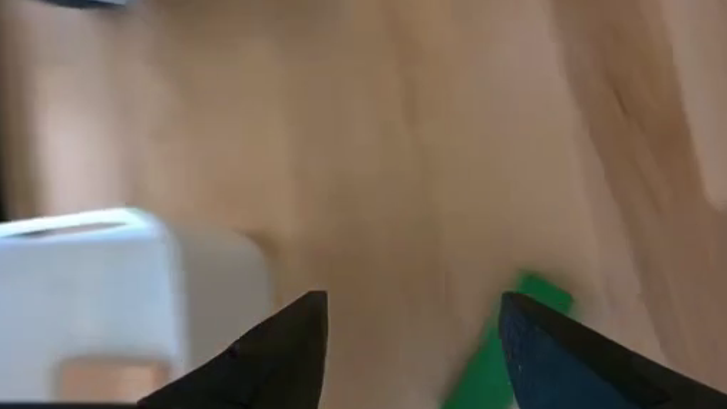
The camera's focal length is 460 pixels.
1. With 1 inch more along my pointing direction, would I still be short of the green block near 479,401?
yep
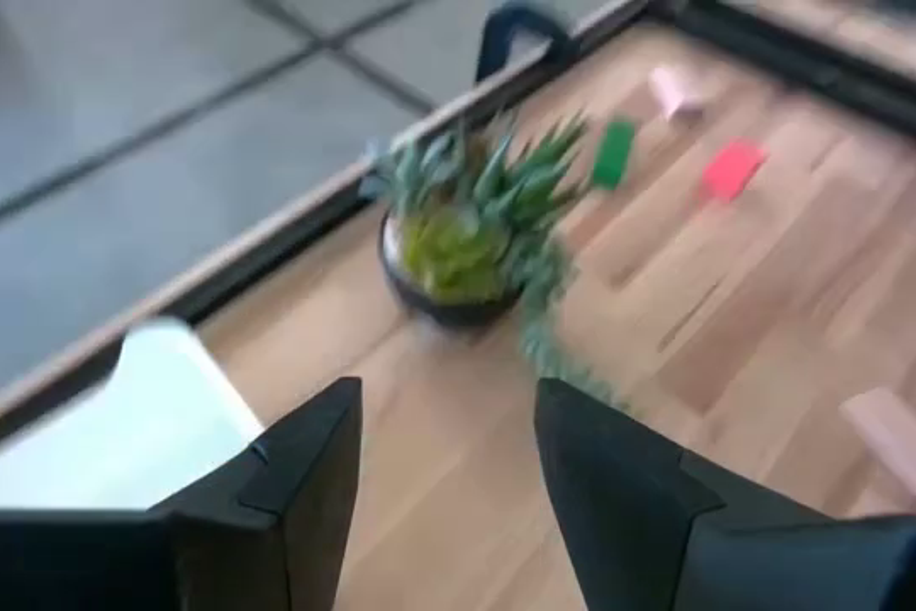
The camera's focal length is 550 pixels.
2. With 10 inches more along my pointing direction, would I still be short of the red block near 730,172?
yep
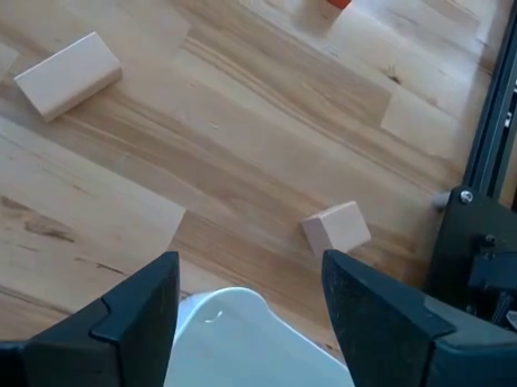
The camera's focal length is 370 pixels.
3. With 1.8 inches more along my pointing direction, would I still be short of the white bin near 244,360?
yep
